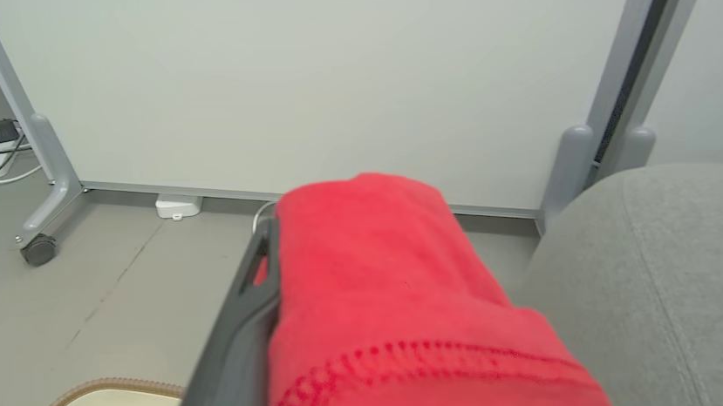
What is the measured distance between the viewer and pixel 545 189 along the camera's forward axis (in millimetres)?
747

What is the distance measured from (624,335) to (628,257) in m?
0.066

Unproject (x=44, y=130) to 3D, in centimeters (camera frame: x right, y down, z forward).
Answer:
(-63.6, -14.9, 76.3)

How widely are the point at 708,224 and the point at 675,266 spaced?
49 millimetres

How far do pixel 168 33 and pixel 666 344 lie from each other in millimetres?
692

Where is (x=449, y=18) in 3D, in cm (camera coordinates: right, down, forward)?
(11.4, -24.4, 58.6)

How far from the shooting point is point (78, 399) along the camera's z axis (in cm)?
40.8

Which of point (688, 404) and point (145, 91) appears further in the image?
point (145, 91)

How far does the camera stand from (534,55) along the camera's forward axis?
608mm

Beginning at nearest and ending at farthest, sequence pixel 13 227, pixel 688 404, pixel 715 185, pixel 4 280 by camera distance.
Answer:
pixel 688 404 < pixel 715 185 < pixel 4 280 < pixel 13 227

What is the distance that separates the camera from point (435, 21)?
0.591m

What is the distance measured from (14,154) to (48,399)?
0.853m

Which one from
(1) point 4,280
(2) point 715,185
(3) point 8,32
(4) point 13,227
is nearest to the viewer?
(2) point 715,185

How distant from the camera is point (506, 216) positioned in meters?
0.793

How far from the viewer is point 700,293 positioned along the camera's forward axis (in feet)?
0.962

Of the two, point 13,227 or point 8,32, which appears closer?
point 8,32

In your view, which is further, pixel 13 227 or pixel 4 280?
pixel 13 227

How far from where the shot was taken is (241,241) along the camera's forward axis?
2.684 feet

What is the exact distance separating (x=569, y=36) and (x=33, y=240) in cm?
96.0

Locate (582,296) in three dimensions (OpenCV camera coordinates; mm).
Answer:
(171, 74, 360)

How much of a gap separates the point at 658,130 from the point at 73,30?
0.912 meters

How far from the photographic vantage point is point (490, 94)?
0.649 m

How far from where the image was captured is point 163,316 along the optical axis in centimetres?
67.5
